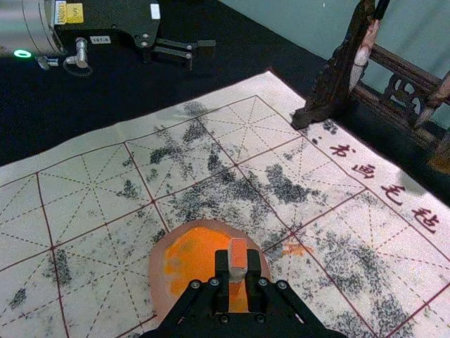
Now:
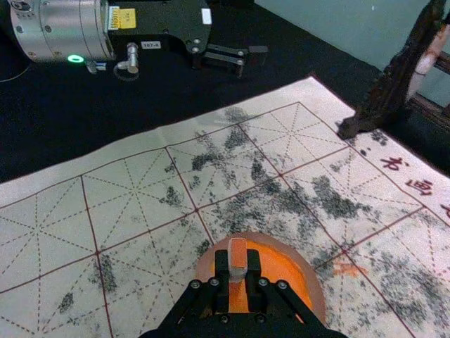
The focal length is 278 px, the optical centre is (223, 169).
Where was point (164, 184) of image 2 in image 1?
[122, 177]
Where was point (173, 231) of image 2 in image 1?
[129, 222]
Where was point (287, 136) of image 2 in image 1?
[244, 128]
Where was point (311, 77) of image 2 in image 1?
[268, 71]
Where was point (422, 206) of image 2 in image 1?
[364, 188]
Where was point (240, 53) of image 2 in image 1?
[189, 47]
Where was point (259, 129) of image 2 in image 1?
[217, 122]
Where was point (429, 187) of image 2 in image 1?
[372, 171]
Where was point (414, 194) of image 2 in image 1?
[359, 178]
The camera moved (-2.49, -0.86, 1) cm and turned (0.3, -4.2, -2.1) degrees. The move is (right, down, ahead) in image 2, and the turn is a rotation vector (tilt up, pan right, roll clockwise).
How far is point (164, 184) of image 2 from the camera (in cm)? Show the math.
In image 1: (122, 177)
Lens distortion: small
Without the rotation = (122, 177) rotated by (-0.3, 4.2, 2.1) degrees = (144, 175)
Disparity in x = 144 - 164 = -20 px
Pixels from centre = 144 - 223 = -79 px
Depth = (focal length * move right - pixels from centre * move ahead) / disparity = (278 * (-2.49) - (-79) * 1) / (-20) = (-692.22 - (-79)) / (-20) = -613.22 / (-20) = 30.7 cm
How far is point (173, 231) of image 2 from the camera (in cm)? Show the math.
In image 1: (129, 222)
Lens distortion: small
Without the rotation = (129, 222) rotated by (-0.3, 4.2, 2.1) degrees = (149, 219)
Disparity in x = 149 - 173 = -24 px
Pixels from centre = 149 - 223 = -74 px
Depth = (focal length * move right - pixels from centre * move ahead) / disparity = (278 * (-2.49) - (-74) * 1) / (-24) = (-692.22 - (-74)) / (-24) = -618.22 / (-24) = 25.8 cm
